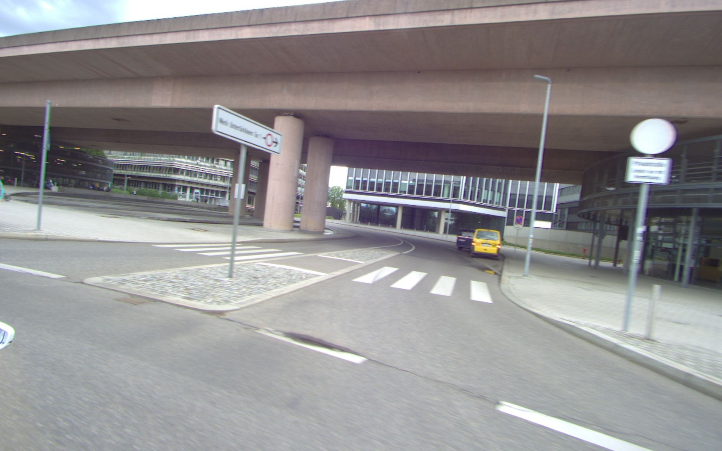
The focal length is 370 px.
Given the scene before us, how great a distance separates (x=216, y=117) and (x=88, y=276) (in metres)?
3.62

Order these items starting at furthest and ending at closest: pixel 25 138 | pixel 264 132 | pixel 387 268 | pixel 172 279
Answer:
pixel 25 138, pixel 387 268, pixel 264 132, pixel 172 279

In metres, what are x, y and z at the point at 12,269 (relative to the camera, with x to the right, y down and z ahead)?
(-6.22, 0.58, 6.60)

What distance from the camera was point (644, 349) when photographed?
5.53 meters

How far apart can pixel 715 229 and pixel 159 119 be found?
136 ft

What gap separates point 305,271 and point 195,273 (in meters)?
2.90

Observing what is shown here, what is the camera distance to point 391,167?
138ft

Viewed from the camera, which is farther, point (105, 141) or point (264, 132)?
point (105, 141)

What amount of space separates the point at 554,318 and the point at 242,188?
4226 centimetres

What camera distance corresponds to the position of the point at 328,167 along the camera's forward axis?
96.7 ft

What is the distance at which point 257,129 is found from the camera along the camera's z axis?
7.94 m

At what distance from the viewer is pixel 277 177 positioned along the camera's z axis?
2461 centimetres

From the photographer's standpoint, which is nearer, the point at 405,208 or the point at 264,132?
the point at 264,132

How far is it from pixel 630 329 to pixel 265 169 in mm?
46689

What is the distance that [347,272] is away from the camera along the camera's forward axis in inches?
427

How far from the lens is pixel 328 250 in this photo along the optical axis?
16.6 metres

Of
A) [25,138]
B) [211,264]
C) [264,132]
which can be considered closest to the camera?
[264,132]

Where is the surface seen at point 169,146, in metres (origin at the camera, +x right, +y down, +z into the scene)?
(-25.46, -11.32, 48.74)

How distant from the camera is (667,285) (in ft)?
64.7

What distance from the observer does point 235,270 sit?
29.2 ft

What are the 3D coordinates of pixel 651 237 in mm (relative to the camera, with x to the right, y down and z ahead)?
(20320, 126, 26097)

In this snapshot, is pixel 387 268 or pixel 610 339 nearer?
pixel 610 339

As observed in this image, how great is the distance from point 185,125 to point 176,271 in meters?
29.7
